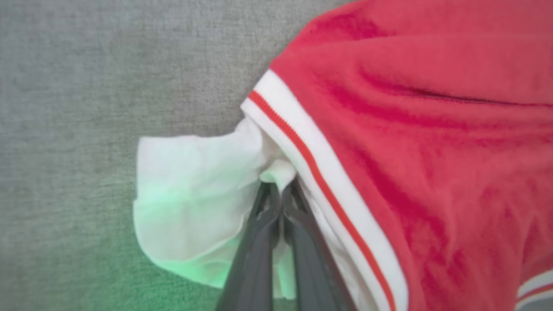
what depth is the spot at column 246, row 197 at
Give it in centimeters. Digits only.
9.5
what depth is the spot at column 41, row 190 at
Give it in centimeters. Digits only.
8.6
what depth is the spot at column 458, row 164 at
Give it in centimeters. Digits only.
11.7
what depth is the spot at column 507, row 99 at
Give it in centimeters. Digits only.
12.1
